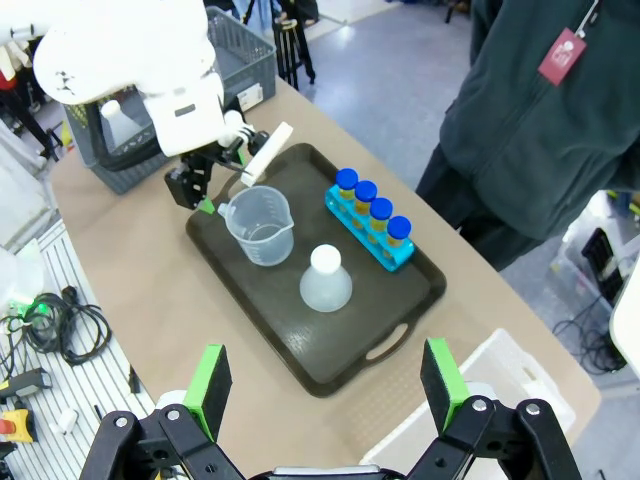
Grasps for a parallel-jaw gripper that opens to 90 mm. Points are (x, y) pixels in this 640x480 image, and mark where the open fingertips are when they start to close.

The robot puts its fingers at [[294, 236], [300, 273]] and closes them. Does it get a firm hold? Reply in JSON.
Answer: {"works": false, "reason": "finger_hits_object"}

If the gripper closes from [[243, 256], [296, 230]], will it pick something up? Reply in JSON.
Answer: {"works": true}

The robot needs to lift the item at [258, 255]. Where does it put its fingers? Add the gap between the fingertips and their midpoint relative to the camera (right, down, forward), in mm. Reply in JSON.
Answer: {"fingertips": [[238, 249], [297, 238]], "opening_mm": 90, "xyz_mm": [-79, -3, 538]}

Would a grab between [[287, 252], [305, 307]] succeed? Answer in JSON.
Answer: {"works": false, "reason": "misses"}

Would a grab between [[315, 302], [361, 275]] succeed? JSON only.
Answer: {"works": false, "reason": "misses"}

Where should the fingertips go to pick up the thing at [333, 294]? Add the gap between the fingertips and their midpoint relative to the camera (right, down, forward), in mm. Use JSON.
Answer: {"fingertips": [[303, 266], [350, 264]], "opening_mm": 63, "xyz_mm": [8, 26, 489]}

